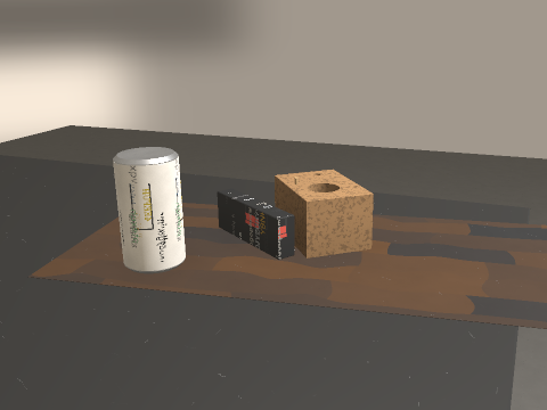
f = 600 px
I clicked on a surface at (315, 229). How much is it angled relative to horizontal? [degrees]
90
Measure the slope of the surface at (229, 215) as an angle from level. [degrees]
90
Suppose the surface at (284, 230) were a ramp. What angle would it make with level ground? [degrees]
90
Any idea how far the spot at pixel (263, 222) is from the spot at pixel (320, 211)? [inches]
2.6
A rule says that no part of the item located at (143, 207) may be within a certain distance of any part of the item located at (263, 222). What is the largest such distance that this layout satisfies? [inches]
3.0
